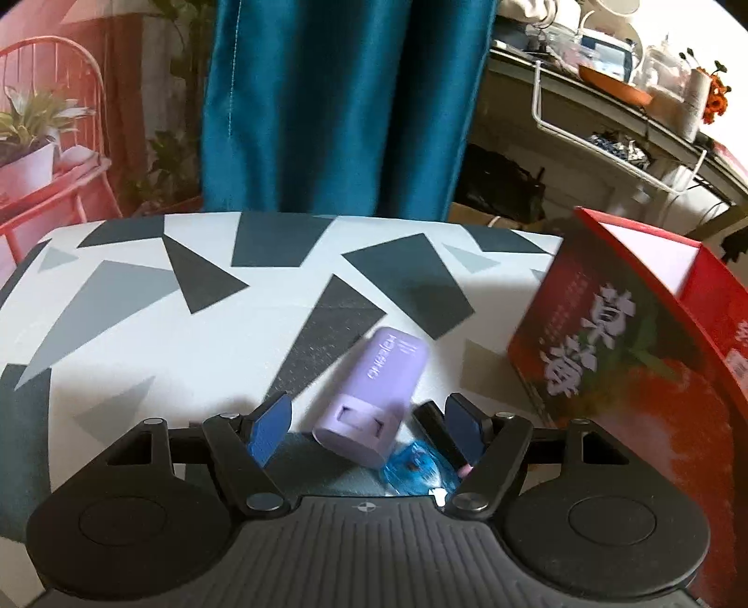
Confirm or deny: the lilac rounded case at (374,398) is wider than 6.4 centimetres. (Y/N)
N
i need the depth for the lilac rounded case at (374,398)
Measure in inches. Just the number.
7.0
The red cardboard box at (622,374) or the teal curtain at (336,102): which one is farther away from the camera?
teal curtain
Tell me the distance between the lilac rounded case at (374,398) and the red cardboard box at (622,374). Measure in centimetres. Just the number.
13.1
